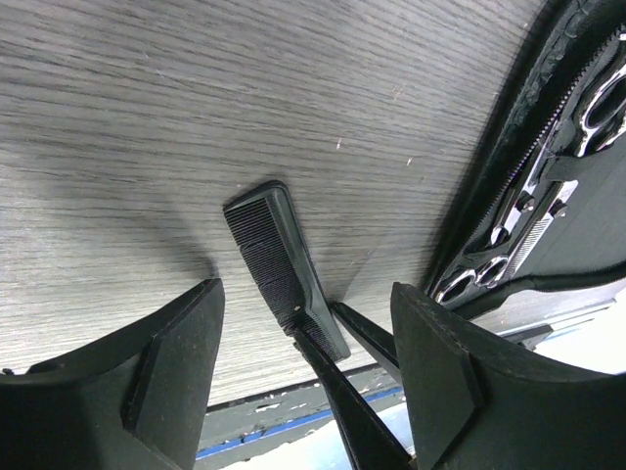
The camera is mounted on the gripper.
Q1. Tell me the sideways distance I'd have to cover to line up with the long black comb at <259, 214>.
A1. 1.4 centimetres to the left.

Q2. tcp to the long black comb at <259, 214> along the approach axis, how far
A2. 1.0 centimetres.

